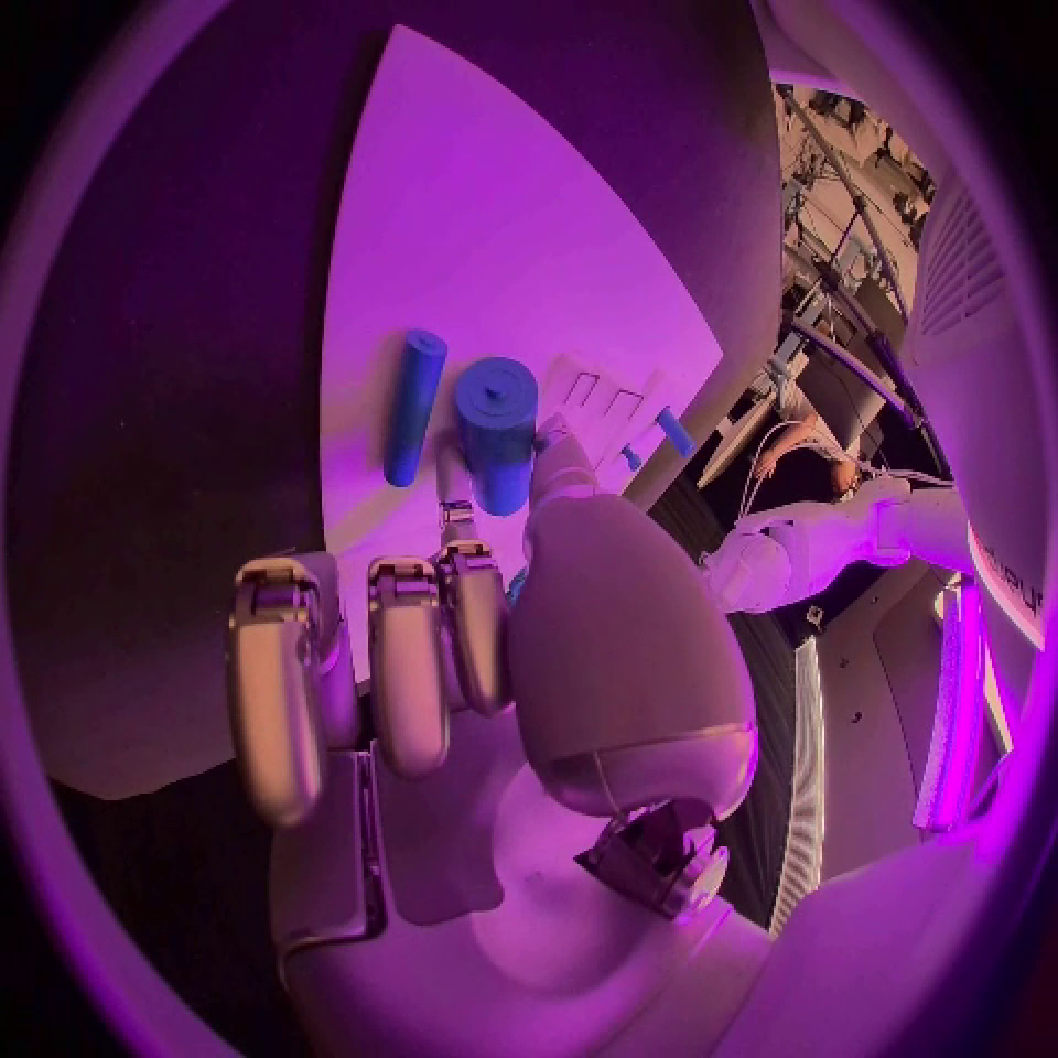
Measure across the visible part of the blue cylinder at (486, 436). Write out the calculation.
True size ≈ 2.7 cm
Opposite edges: (461, 436), (532, 436)
Size in pixels = 532 - 461 = 71 px
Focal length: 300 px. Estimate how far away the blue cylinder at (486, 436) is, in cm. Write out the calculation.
Depth = focal length × true size / size in pixels = 300 × 2.7 / 71 = 11.4 cm
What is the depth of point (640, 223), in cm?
10.6
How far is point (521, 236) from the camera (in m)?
0.086
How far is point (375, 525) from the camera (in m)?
0.144
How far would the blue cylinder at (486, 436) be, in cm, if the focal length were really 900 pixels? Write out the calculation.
Depth = focal length × true size / size in pixels = 900 × 2.7 / 71 = 34.2 cm
